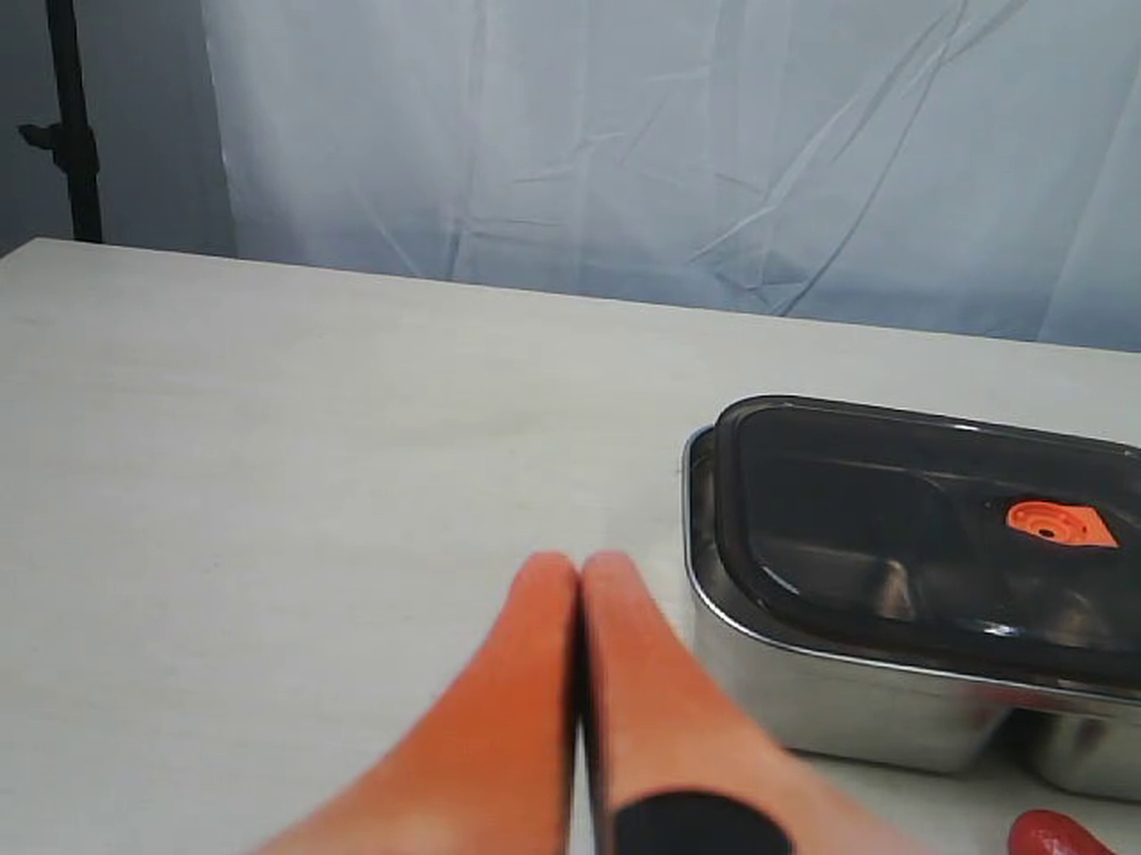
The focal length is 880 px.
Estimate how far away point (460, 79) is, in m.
0.676
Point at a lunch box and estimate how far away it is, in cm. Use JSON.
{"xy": [837, 684], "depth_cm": 30.2}
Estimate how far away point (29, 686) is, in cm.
32.6
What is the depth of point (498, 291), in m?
0.684
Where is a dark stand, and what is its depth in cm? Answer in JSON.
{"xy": [66, 123], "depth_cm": 69.9}
